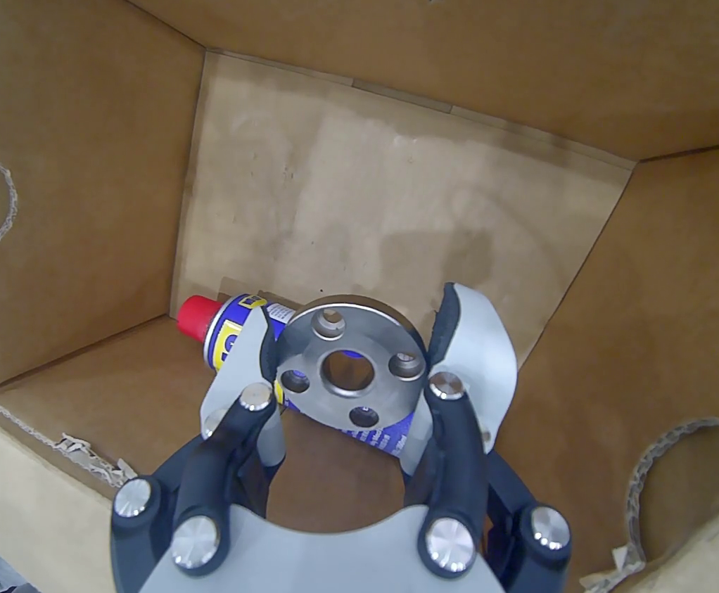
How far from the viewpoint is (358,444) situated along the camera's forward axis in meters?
0.22

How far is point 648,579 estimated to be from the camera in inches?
3.53

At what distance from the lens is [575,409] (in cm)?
15.5

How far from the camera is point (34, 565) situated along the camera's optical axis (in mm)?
170

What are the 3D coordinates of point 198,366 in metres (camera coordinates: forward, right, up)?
(0.245, -0.123, -0.054)

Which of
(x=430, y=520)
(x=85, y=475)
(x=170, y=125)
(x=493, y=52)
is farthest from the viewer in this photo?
(x=170, y=125)

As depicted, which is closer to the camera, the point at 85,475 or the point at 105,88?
the point at 85,475

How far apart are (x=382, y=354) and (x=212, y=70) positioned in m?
0.24

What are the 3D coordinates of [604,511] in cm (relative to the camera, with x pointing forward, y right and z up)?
(11.3, 8.7, -7.6)

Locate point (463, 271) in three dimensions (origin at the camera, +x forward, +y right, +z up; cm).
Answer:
(22.7, 6.8, 1.6)

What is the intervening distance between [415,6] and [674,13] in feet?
0.24

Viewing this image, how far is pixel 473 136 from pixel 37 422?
0.966ft

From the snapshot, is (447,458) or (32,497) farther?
(32,497)

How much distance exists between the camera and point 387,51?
0.505 ft

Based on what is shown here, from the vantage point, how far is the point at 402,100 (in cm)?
21.1

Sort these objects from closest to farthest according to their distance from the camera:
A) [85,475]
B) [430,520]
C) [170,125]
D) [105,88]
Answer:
1. [430,520]
2. [85,475]
3. [105,88]
4. [170,125]

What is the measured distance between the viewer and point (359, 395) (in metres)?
0.13

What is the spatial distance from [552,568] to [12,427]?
24.2 cm

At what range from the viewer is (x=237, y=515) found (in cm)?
5.9

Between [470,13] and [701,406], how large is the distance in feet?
0.46

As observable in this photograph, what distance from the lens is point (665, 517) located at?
0.09 m

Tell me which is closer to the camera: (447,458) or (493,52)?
(447,458)

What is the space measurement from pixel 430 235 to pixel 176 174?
0.640 ft
